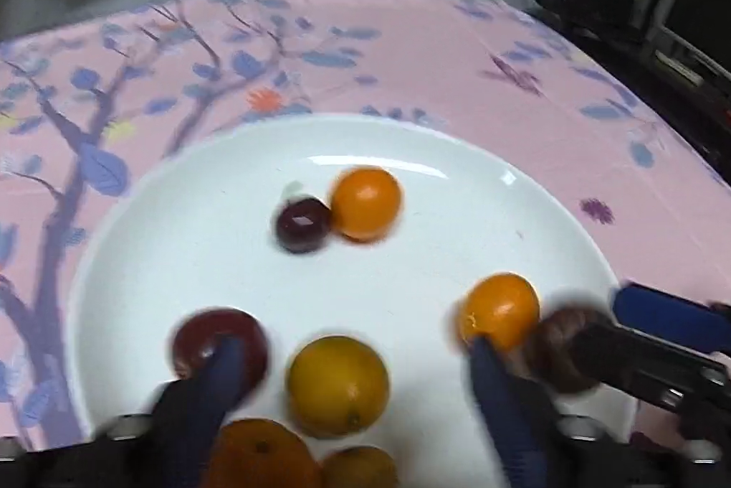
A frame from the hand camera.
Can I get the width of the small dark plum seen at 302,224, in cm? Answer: 2.8 cm
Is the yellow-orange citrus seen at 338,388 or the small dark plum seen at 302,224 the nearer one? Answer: The yellow-orange citrus
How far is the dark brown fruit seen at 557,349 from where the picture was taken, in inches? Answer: 5.9 in
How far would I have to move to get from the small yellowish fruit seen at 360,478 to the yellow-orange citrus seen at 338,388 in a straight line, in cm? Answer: 3.3 cm
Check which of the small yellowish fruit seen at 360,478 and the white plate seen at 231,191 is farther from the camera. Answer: The white plate
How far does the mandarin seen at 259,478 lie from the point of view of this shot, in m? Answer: 0.119 m
